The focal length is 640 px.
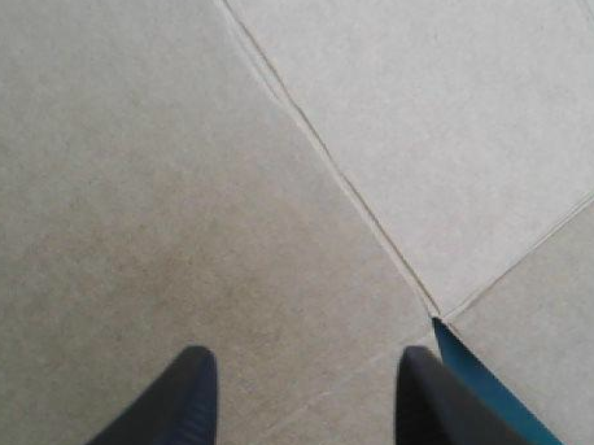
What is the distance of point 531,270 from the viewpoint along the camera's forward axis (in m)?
0.21

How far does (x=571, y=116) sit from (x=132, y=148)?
142 millimetres

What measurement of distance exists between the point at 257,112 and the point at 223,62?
0.058 feet

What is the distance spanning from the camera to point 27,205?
0.19 metres

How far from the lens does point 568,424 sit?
187mm

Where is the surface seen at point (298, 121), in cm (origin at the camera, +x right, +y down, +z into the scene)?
(0.1, -3.1, 19.8)

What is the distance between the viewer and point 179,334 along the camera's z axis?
7.95 inches

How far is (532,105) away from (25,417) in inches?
7.40

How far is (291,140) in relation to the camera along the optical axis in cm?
19.8

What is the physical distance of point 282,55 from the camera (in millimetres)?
195

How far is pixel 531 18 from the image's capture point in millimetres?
206

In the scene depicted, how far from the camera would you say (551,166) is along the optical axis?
8.40 inches

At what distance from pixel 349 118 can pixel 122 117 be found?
2.71 inches

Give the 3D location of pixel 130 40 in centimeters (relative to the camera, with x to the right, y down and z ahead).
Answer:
(-4.9, -5.3, 18.8)

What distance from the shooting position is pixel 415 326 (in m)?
0.21

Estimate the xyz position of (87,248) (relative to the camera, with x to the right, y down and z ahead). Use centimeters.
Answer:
(-6.3, 0.8, 19.5)

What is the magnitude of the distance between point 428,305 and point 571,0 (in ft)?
0.35

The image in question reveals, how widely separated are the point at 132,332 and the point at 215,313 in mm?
26
